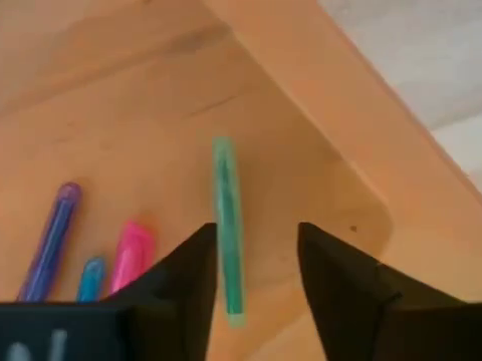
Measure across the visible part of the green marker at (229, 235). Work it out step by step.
Physical size ~ 9.3 cm
Opposite edges: (221, 136), (238, 326)
Size in pixels = sqrt((238 - 221)**2 + (326 - 136)**2) = 191 px
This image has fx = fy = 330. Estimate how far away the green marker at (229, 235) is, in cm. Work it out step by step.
Depth = focal length * physical size / size in pixels = 330 * 9.3 / 191 = 16.1 cm
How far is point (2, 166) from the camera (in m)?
0.149
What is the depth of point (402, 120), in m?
0.138
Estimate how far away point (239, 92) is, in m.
0.138
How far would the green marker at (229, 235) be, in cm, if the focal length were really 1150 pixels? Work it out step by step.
Depth = focal length * physical size / size in pixels = 1150 * 9.3 / 191 = 56.0 cm
